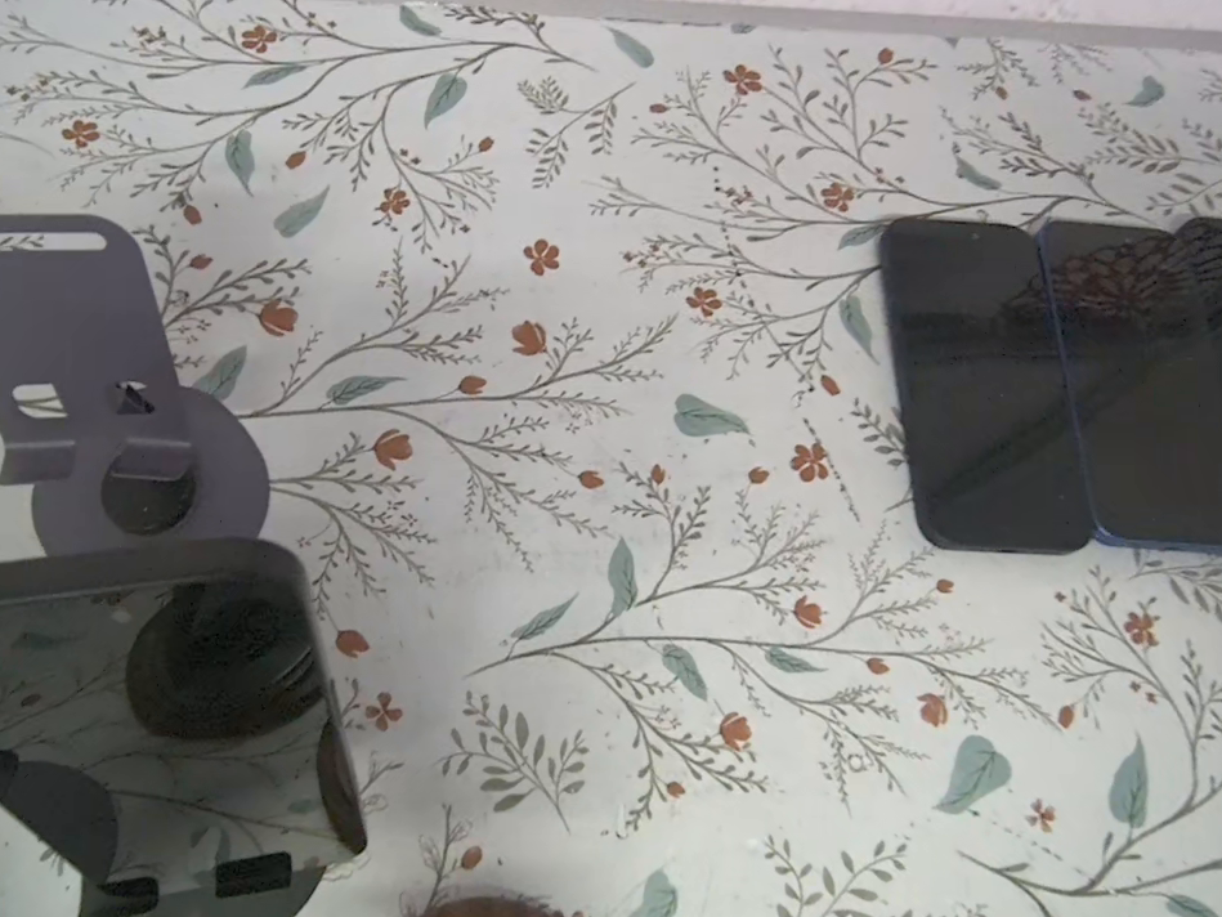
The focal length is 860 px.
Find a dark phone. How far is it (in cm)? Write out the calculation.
Location: (1162, 470)
Endpoints: (1118, 227), (1178, 546)
Apparent span = sqrt((1178 - 1118)^2 + (546 - 227)^2) = 325 px
True span ≈ 14.3 cm
Depth = focal length * true span / apparent span = 860 * 14.3 / 325 = 37.8 cm
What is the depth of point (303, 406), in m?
0.345
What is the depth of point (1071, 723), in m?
0.322
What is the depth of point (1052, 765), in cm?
31.5
